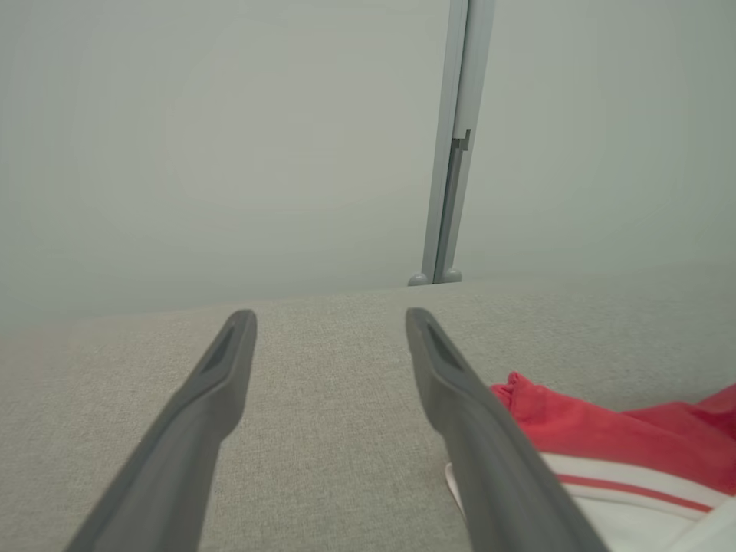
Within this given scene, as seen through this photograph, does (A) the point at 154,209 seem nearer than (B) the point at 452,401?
No

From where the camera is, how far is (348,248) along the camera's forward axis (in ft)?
2.288

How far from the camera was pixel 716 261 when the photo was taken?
0.969 metres

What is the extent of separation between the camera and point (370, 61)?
0.579m

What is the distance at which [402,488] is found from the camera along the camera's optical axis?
196mm

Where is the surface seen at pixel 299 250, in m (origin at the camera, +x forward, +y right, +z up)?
(0.671, -0.124, 0.047)

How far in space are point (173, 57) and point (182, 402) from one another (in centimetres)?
59.1

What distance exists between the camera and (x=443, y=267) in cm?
78.5

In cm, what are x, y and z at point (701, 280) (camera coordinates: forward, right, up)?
(47.6, 40.6, -0.6)

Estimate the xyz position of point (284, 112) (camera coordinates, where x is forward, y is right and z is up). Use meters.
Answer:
(0.572, -0.129, 0.250)

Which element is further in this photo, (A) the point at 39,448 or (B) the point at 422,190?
(B) the point at 422,190

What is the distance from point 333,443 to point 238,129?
1.654ft

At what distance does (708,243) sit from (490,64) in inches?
29.41

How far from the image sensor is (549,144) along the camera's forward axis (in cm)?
72.1

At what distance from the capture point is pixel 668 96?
0.739m

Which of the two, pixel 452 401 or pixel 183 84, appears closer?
pixel 452 401

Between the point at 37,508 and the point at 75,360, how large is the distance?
0.147 meters

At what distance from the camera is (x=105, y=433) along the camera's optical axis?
0.713 feet

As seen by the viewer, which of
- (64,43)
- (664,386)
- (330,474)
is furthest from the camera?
(64,43)

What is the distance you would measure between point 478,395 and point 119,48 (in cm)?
63.2

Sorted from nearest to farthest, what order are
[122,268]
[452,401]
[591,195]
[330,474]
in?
[452,401], [330,474], [122,268], [591,195]

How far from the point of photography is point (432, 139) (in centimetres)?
65.7

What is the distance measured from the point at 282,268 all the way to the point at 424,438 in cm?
50.2
